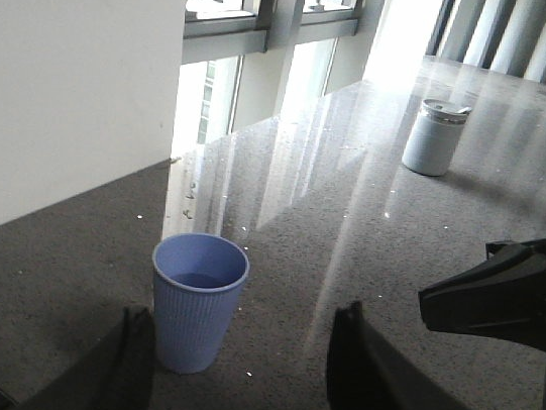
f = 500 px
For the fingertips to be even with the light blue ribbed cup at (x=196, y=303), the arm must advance 9.5 inches.
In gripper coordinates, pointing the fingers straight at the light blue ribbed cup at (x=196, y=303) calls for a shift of 1.4 inches to the left and 5.5 inches down.
